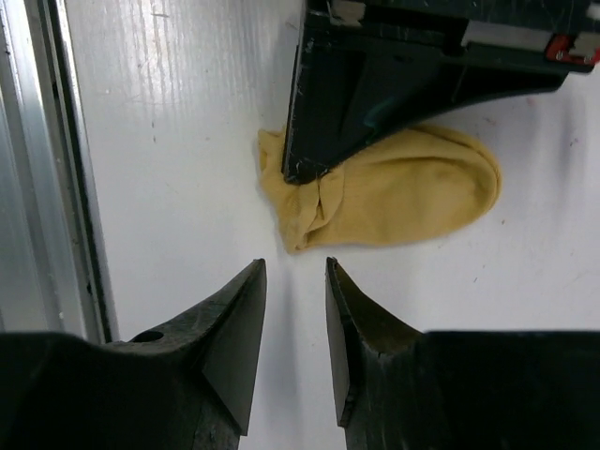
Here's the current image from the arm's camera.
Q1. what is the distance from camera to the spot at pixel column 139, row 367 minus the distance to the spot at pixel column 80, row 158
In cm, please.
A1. -14.4

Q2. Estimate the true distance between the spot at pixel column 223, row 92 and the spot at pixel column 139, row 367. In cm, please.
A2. 17.3

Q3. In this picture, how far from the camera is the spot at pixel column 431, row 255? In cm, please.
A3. 22.6

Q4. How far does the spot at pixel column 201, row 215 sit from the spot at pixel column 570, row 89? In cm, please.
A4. 23.0

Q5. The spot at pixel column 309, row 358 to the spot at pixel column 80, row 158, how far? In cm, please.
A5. 17.1

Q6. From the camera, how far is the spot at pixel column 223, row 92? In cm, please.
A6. 19.3

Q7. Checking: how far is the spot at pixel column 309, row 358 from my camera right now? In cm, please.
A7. 22.6

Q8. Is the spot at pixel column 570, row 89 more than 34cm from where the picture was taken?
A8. no

